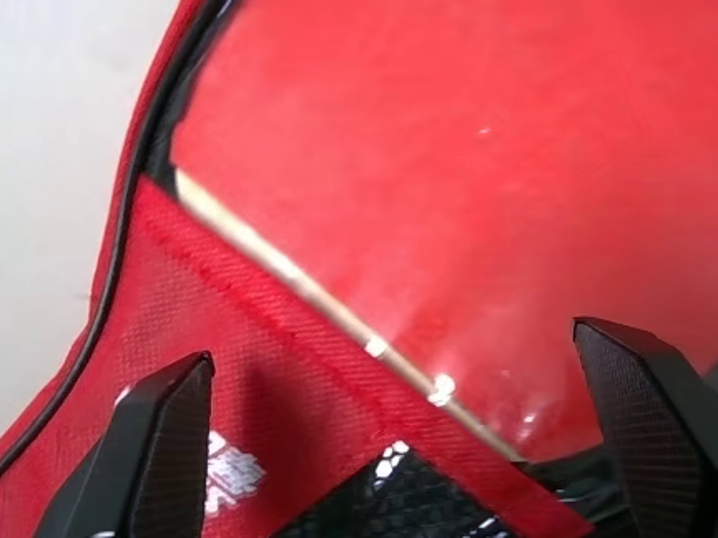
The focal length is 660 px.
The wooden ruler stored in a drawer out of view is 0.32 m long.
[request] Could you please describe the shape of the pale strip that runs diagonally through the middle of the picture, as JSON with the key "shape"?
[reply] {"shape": "long, thin and straight"}
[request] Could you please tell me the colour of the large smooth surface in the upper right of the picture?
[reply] The large smooth surface in the upper right is red.
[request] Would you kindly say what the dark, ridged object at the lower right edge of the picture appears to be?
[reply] It appears to be one of the gripper's fingers.
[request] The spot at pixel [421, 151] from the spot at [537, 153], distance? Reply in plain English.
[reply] 0.030m
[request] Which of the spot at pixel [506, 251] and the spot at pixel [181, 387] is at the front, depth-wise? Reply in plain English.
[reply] The nearer one is the spot at pixel [181, 387].
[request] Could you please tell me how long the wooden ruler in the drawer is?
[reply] The wooden ruler in the drawer is 0.32 m long.
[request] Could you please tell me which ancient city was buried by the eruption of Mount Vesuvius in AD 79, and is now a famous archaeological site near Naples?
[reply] The ancient city was Pompeii.
